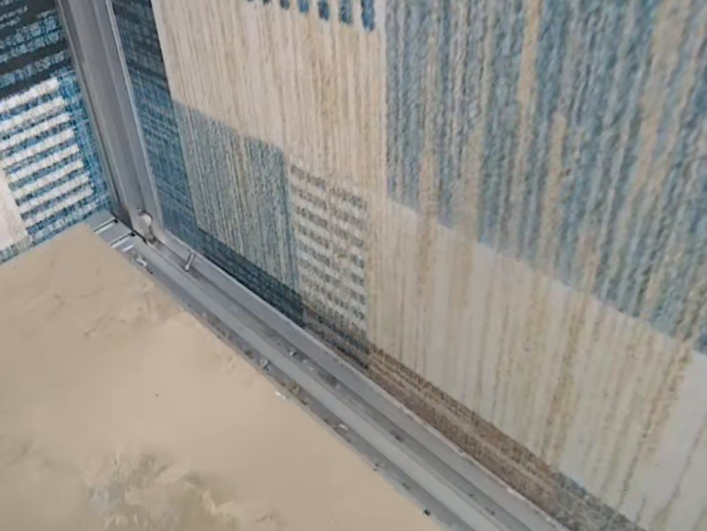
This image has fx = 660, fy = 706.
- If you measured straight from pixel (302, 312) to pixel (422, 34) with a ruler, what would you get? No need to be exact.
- 10 in.
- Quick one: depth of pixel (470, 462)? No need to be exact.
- 16 in.
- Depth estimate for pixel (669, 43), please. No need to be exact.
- 9 in.
